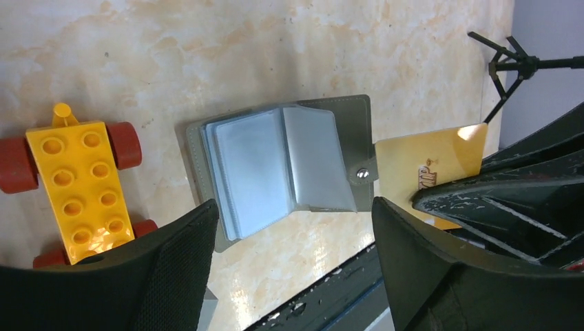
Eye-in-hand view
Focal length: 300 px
Q: From where this photo was taken, how far away is the point at (334, 147)? I need it in cm.
A: 22.7 centimeters
Q: Tell me the distance between the point at (219, 89) and the point at (449, 123). I need it in cm.
A: 40.0 centimeters
Q: Give the depth of the point at (409, 234) relative to the camera. I need it in cm.
A: 9.9 centimeters
Q: Determine the additional camera distance of the point at (219, 89) over the point at (213, 212). I need it in cm.
A: 8.4 centimeters
Q: Estimate the distance between the camera and the point at (288, 274). I need it in cm.
A: 30.2 centimeters
